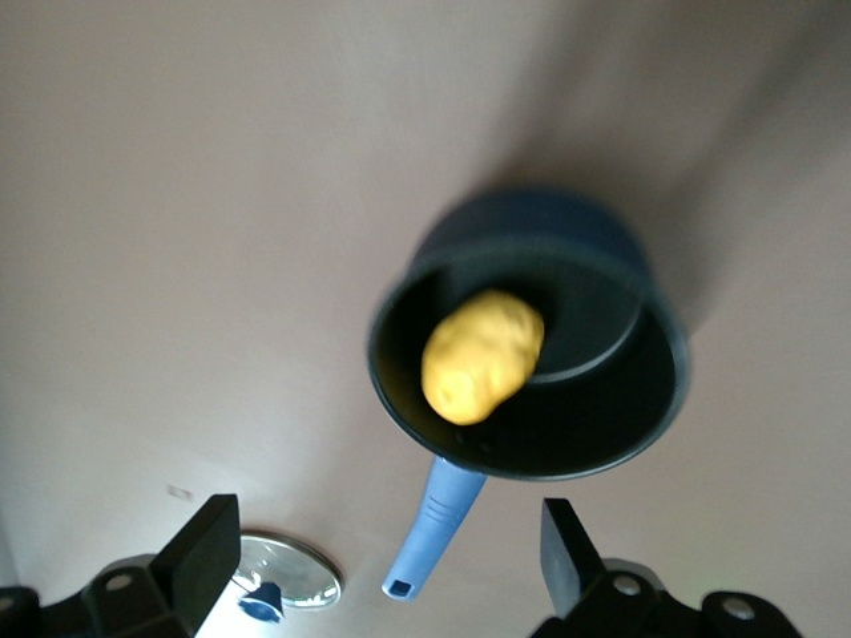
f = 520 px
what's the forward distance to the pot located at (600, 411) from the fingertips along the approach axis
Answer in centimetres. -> 17.0 centimetres
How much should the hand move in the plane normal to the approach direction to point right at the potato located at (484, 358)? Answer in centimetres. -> 4.5 centimetres to the right, 2.1 centimetres up
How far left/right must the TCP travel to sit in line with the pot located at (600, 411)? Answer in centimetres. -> 12.5 centimetres to the right
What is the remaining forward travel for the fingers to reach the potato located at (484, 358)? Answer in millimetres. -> 144 millimetres
